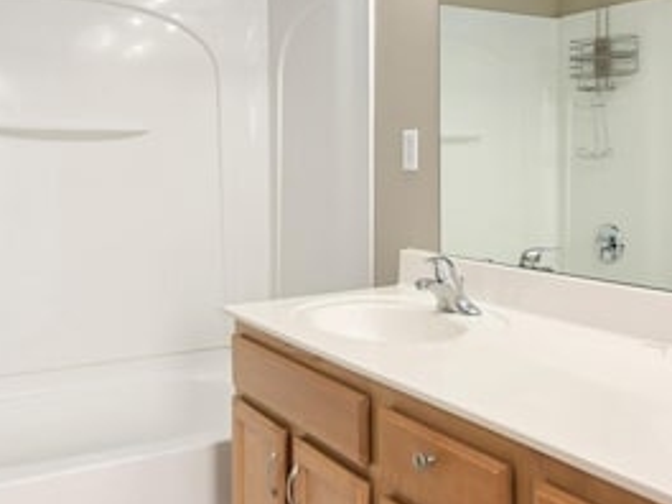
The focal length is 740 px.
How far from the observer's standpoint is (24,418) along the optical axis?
2.64m

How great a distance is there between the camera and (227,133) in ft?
9.62

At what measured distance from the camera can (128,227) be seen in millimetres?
2822

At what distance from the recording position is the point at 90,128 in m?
2.72

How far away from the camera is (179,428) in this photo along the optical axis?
9.35ft

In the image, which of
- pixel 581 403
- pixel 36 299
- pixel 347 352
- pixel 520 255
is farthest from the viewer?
pixel 36 299

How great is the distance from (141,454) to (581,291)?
1.29m

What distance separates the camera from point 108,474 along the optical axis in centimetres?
214

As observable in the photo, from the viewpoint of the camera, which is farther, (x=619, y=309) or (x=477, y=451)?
(x=619, y=309)

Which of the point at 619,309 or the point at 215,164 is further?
the point at 215,164

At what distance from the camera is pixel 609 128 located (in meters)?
1.63

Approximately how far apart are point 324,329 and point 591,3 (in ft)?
3.24

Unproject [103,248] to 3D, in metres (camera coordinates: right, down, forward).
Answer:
(-0.84, -0.03, 2.79)

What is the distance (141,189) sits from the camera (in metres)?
2.83

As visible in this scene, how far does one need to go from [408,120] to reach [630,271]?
33.6 inches

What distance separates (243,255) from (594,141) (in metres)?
1.67

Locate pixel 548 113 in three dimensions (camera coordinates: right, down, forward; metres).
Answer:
(0.53, -0.35, 1.79)

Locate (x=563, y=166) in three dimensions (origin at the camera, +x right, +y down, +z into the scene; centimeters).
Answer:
(56, -21, 176)

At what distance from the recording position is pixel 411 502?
132 cm

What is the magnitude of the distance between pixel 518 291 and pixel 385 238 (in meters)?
0.58

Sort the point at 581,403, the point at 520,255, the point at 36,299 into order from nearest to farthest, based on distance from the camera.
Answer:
the point at 581,403
the point at 520,255
the point at 36,299

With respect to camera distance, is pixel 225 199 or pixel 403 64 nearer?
pixel 403 64

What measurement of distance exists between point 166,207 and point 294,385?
142cm
